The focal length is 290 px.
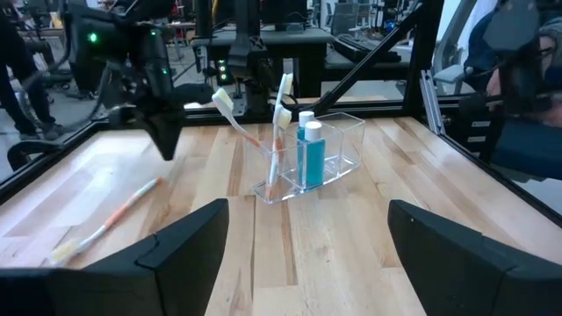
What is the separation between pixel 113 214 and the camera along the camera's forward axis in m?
0.366

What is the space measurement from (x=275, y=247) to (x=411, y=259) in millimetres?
240

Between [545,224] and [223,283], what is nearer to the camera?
[223,283]

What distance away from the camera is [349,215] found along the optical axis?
0.363 m

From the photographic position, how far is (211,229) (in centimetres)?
8.7

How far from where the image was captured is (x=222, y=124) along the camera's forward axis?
25.33 inches

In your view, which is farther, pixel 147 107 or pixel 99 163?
pixel 99 163

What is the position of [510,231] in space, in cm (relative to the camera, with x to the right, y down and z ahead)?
(26.7, 8.3, 33.0)

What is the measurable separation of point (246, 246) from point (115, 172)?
289mm

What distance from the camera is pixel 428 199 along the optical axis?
0.387 meters

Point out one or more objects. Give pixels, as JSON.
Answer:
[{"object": "clear holder", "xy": [309, 158]}]

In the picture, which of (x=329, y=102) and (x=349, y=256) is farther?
(x=329, y=102)

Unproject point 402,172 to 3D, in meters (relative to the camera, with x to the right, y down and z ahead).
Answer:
(0.189, 0.019, 0.450)

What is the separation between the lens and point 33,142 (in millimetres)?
489

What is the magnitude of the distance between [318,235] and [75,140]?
1.713ft

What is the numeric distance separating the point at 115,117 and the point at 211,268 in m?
0.448

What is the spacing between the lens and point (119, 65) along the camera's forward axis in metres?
0.381

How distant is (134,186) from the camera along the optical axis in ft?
1.410
